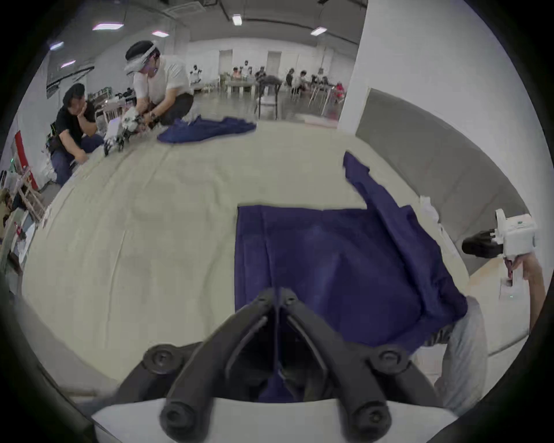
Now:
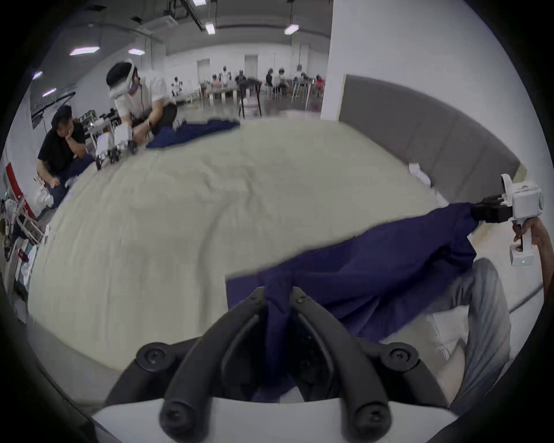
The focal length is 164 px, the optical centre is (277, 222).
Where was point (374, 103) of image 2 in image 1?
[394, 124]
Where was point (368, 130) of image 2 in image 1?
[384, 150]
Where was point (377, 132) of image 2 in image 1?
[393, 155]
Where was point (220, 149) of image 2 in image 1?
[232, 154]
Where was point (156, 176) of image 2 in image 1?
[163, 174]
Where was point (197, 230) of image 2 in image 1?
[202, 247]
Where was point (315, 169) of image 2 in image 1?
[328, 192]
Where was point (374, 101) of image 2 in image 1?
[395, 122]
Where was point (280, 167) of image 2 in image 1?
[293, 185]
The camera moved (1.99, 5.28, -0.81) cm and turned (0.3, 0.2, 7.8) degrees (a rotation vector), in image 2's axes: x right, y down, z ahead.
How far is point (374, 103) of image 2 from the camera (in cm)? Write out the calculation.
Same point in image 1: (394, 124)
Lens distortion: too large to triangulate
Depth ≈ 65.5 cm
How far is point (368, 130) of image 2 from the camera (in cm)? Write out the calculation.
Same point in image 1: (384, 150)
Lens distortion: too large to triangulate
Depth ≈ 78.1 cm
